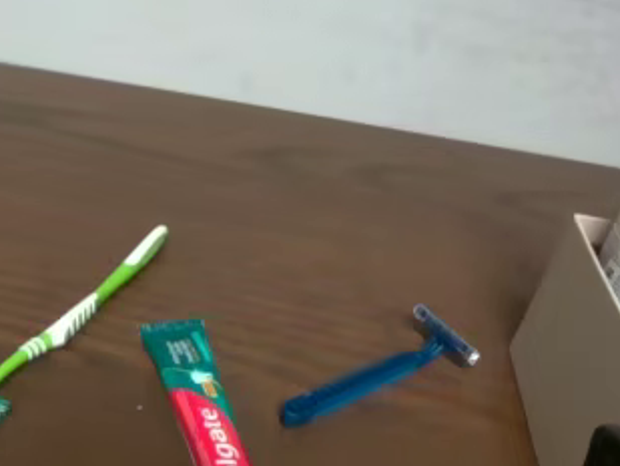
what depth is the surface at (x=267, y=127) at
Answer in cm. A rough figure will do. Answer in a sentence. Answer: Looking through the camera, the surface at (x=267, y=127) is about 57 cm away.
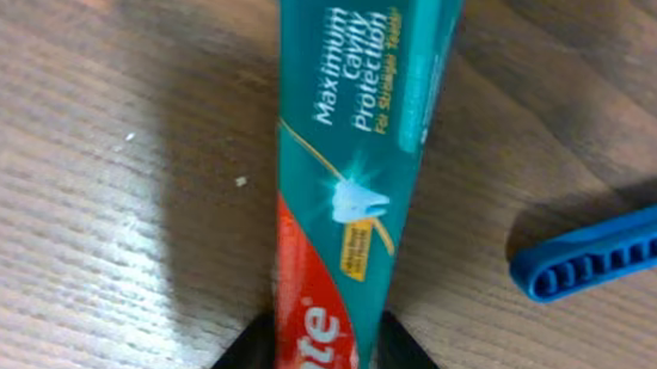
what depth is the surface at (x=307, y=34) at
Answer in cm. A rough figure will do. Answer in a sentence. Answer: Looking through the camera, the surface at (x=307, y=34) is about 6 cm away.
